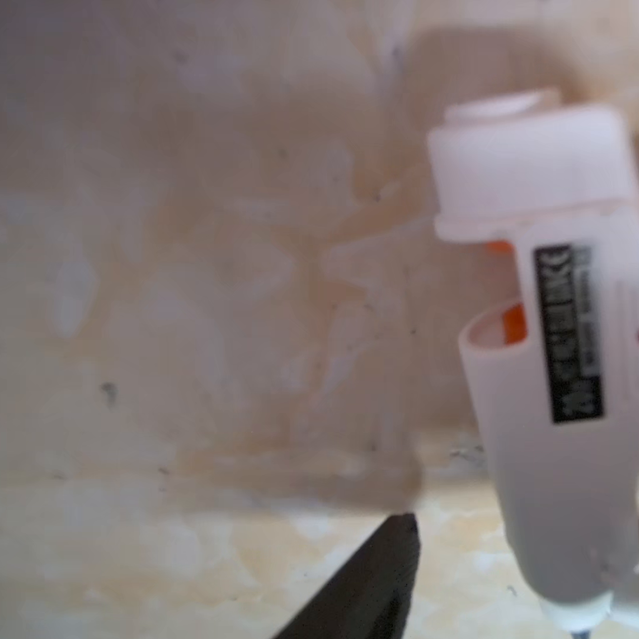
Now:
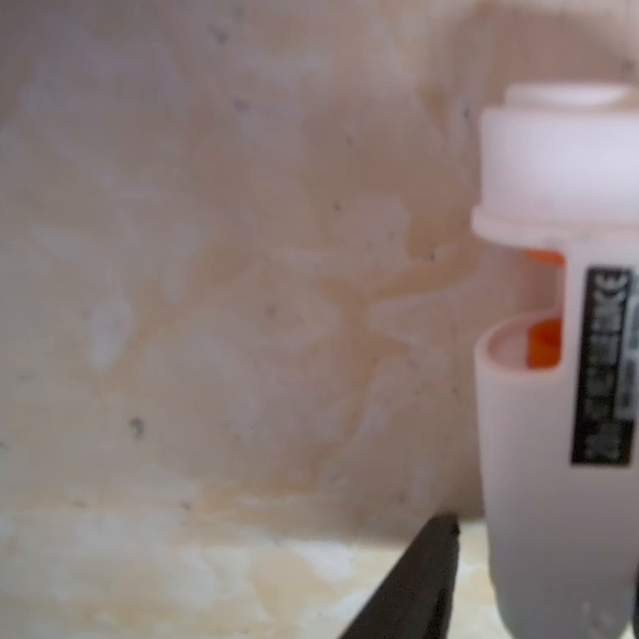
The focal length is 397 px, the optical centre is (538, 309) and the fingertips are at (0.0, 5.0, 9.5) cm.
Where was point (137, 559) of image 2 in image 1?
[120, 531]
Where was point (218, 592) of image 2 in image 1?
[203, 559]
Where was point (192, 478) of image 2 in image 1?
[167, 442]
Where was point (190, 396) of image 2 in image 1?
[158, 356]
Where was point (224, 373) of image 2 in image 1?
[189, 331]
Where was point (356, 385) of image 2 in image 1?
[318, 333]
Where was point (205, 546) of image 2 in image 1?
[186, 512]
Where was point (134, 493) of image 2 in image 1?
[112, 461]
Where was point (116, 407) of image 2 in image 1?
[86, 373]
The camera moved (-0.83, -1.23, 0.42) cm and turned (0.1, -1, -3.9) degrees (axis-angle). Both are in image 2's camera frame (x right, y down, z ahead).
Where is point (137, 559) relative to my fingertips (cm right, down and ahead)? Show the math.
Match in image 1: (120, 531)
Lens distortion: small
Corrected for the turn = (120, 531) rotated by (-0.1, 1, 3.9) degrees = (120, 500)
Shift in y = 500 - 559 = -59 px
Pixels from centre = 500 - 309 = 191 px
Depth = (focal length * move down - pixels from centre * move ahead) / shift = (397 * (-1.23) - 191 * 0.42) / (-59) = (-488.31 - 80.22) / (-59) = -568.53 / (-59) = 9.6 cm
Right of the camera ≈ -9.8 cm
Down from the camera ≈ 5.7 cm
Offset = (right, down, depth) - fingertips = (-9.8, 5.7, 9.6) - (0.0, 5.0, 9.5) = (-9.8, 0.7, 0.1) cm
Between the fingers? no
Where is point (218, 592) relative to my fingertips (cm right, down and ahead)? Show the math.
Match in image 1: (203, 559)
Lens distortion: small
Corrected for the turn = (203, 559) rotated by (-0.1, 1, 3.9) degrees = (198, 533)
Shift in y = 533 - 592 = -59 px
Pixels from centre = 533 - 309 = 224 px
Depth = (focal length * move down - pixels from centre * move ahead) / shift = (397 * (-1.23) - 224 * 0.42) / (-59) = (-488.31 - 94.08) / (-59) = -582.39 / (-59) = 9.9 cm
Right of the camera ≈ -8.0 cm
Down from the camera ≈ 6.6 cm
Offset = (right, down, depth) - fingertips = (-8.0, 6.6, 9.9) - (0.0, 5.0, 9.5) = (-8.0, 1.6, 0.4) cm
Between the fingers? no
